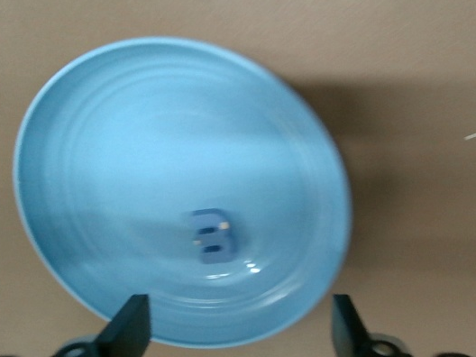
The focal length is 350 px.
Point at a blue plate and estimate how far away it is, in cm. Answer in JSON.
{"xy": [179, 178], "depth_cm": 21.7}
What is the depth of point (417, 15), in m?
0.17
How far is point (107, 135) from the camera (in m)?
0.21
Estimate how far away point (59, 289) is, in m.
0.27
